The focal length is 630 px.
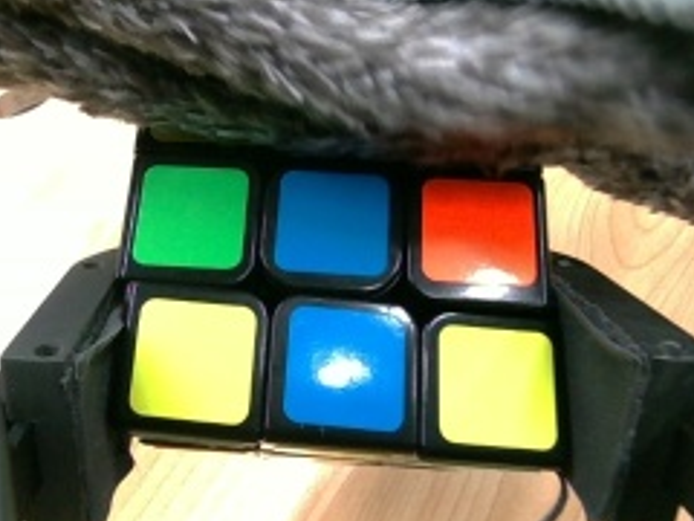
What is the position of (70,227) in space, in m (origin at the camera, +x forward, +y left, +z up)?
(0.301, 0.139, 0.017)

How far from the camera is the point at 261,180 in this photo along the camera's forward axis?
0.092 m

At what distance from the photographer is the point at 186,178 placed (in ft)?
0.299

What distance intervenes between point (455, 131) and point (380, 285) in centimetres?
2.6

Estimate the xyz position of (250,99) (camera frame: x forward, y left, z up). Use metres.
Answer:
(0.100, 0.016, 0.026)

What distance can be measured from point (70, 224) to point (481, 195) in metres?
0.261

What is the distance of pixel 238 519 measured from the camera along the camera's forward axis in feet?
0.606

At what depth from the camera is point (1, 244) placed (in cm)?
29.7

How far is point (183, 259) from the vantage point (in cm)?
8.8

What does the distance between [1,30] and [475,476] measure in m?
0.166

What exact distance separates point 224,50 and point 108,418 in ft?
0.177

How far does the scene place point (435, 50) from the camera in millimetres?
88

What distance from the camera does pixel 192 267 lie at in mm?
87

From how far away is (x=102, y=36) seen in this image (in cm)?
9.0

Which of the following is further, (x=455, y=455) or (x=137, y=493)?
(x=137, y=493)

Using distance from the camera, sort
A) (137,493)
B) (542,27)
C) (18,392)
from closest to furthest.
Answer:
(18,392), (542,27), (137,493)

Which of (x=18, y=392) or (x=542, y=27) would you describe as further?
(x=542, y=27)

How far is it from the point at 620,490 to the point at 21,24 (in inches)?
3.96

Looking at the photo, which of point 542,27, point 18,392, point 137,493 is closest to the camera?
point 18,392

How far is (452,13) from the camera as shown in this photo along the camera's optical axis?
8.8cm

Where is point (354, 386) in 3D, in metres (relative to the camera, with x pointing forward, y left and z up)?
(0.084, -0.001, -0.017)
